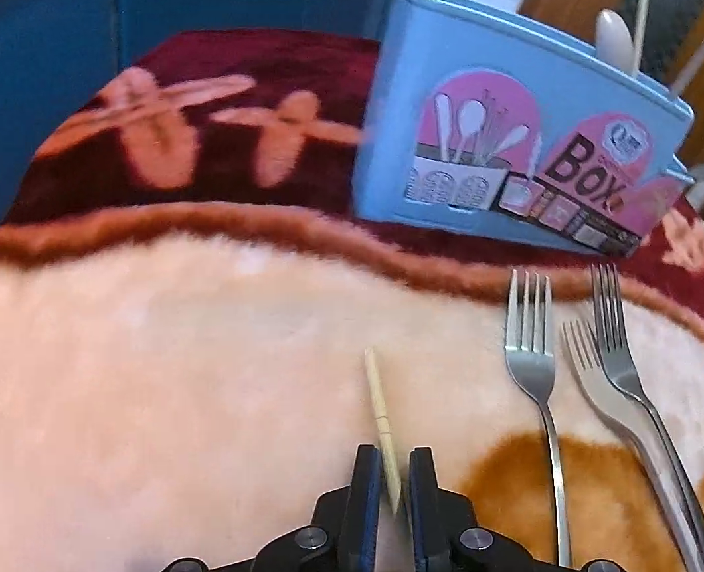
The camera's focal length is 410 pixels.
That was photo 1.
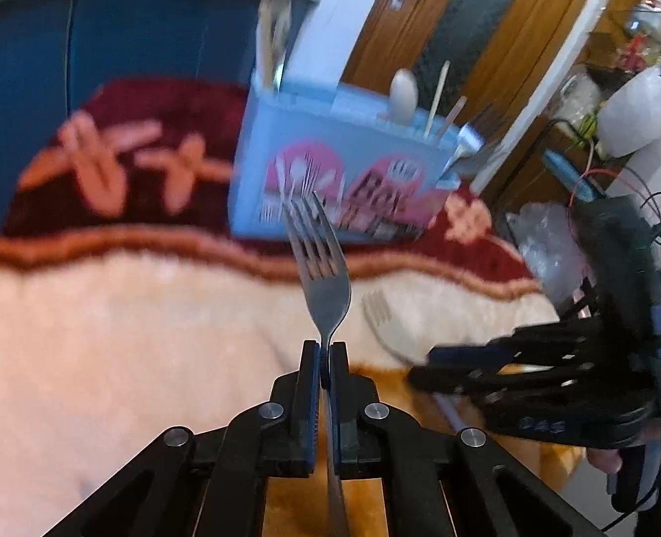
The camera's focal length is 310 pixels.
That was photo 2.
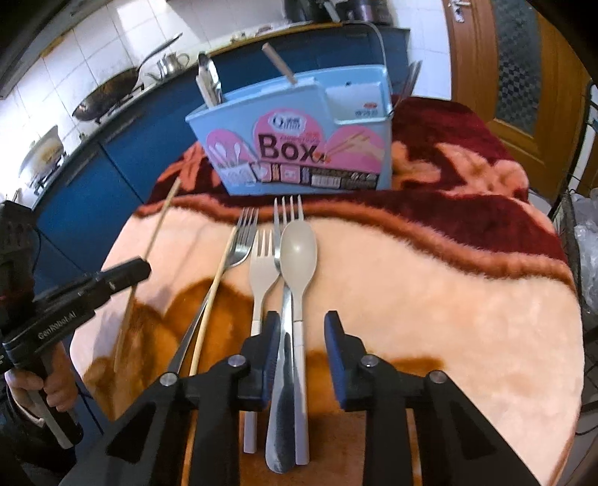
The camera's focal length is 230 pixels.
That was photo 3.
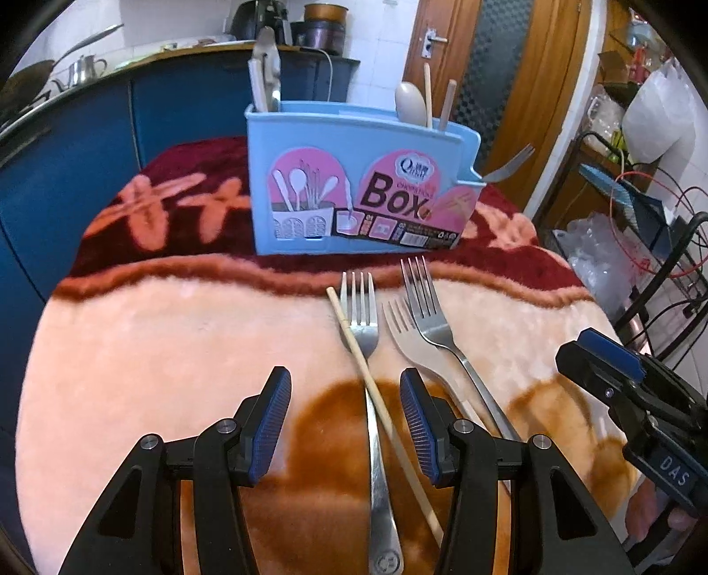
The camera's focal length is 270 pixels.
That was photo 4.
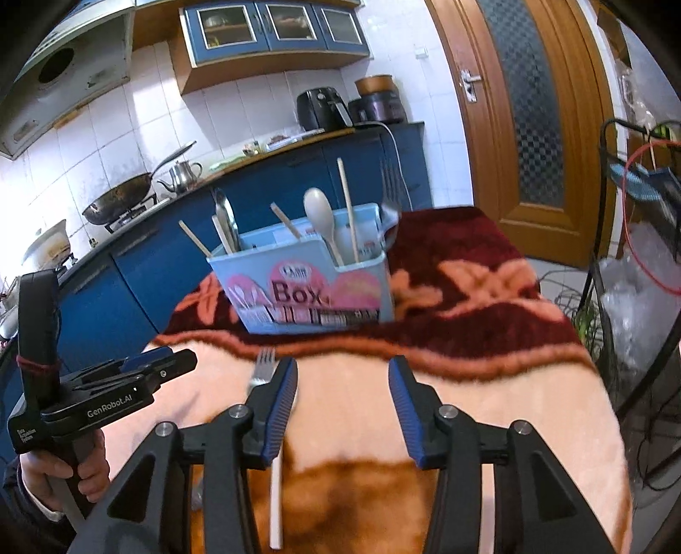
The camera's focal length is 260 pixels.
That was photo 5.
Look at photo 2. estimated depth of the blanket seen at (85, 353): 12.4 centimeters.
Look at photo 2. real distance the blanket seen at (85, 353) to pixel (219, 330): 8.3 centimeters.
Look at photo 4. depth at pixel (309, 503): 10.1 centimeters.
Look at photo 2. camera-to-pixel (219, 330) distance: 16.7 centimeters.
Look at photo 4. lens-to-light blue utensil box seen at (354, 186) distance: 17.1 centimeters.
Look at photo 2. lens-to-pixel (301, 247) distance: 16.4 centimeters.
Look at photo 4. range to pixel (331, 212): 18.3 centimeters.
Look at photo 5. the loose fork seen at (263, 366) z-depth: 25.2 centimeters.
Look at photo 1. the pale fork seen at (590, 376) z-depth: 15.2 centimeters.
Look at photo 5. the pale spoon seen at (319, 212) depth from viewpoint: 26.5 centimeters.
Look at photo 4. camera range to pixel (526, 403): 14.5 centimeters.
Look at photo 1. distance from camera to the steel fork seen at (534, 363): 15.1 centimeters.
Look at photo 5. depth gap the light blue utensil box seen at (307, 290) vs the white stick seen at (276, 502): 12.2 centimeters.
